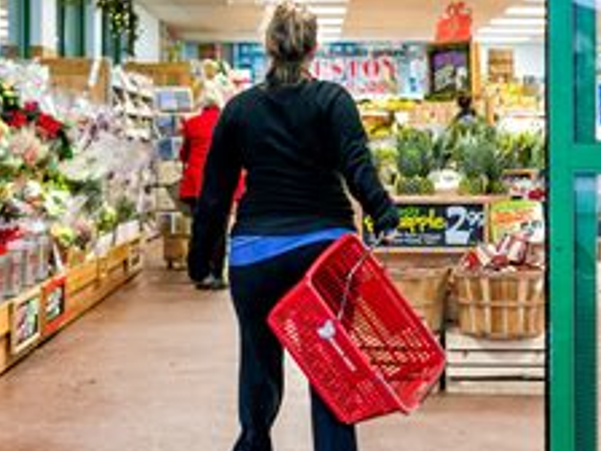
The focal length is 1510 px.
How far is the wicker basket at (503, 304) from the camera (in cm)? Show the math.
Opposite edges: (454, 300), (544, 300)
True size ≈ 37.2 cm
Size in pixels = 544 - 454 = 90 px
Depth = focal length * true size / size in pixels = 1510 * 37.2 / 90 = 624.1 cm
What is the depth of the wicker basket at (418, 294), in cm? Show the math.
Opposite edges: (434, 267), (434, 333)
True size ≈ 27.8 cm
Size in pixels = 333 - 267 = 66 px
Depth = focal length * true size / size in pixels = 1510 * 27.8 / 66 = 636.0 cm
